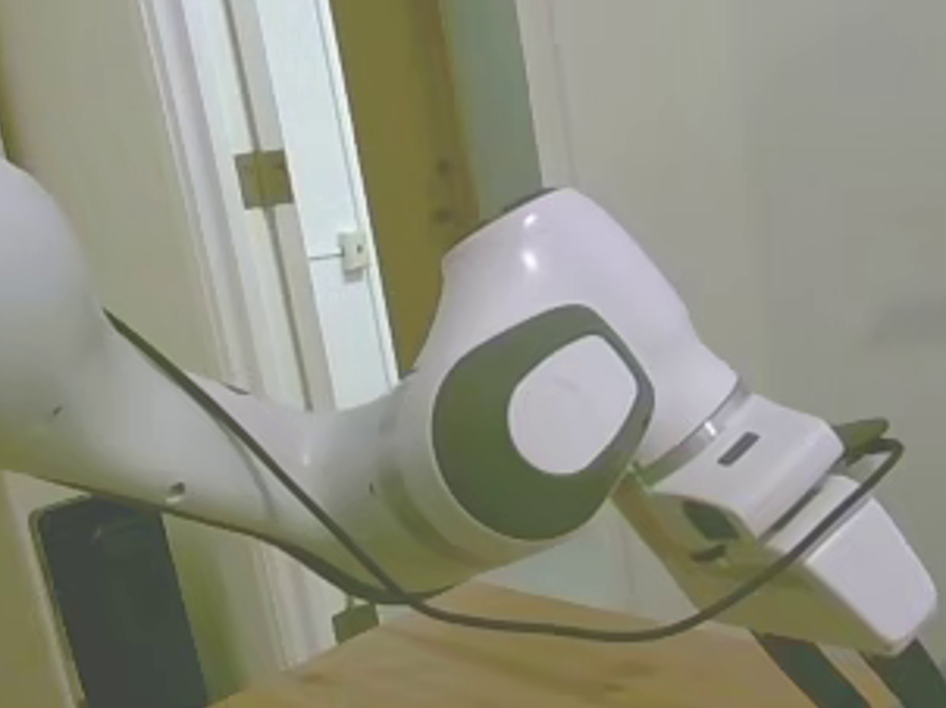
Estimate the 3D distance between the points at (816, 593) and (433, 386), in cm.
19.5
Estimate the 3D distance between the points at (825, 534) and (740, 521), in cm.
3.7
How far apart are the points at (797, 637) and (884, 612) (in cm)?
14.7
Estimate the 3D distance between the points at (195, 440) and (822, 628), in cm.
29.4
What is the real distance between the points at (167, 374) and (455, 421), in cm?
13.9
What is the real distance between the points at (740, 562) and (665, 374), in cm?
10.9
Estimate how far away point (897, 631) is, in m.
0.534
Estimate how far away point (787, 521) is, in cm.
53.7
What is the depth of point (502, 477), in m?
0.486
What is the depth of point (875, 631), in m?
0.533
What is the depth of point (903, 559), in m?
0.539
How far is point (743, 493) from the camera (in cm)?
53.0
